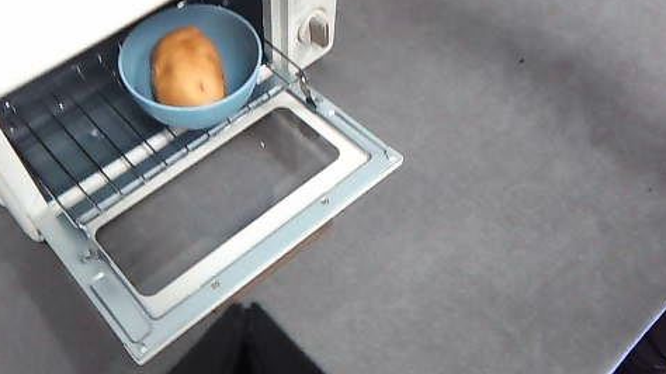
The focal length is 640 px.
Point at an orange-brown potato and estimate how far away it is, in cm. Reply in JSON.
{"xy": [187, 68], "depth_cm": 55.3}
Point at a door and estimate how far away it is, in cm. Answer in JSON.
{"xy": [346, 139], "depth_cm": 59.1}
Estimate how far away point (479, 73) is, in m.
0.676
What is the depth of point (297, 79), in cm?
64.5
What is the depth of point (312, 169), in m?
0.625
